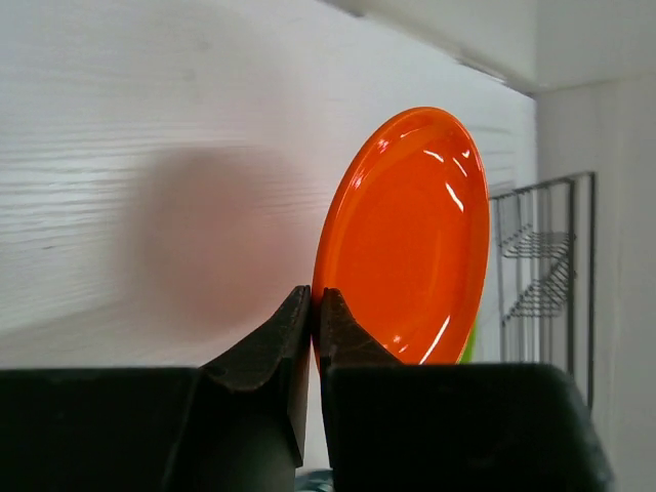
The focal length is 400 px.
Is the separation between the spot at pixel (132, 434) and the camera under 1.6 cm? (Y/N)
N.
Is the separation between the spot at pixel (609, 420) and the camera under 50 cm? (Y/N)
N.
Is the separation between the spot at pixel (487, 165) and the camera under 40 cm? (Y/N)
N.
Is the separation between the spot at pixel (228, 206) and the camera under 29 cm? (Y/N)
Y.
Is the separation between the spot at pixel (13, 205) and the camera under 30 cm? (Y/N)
Y.
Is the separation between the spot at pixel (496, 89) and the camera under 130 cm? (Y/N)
Y.
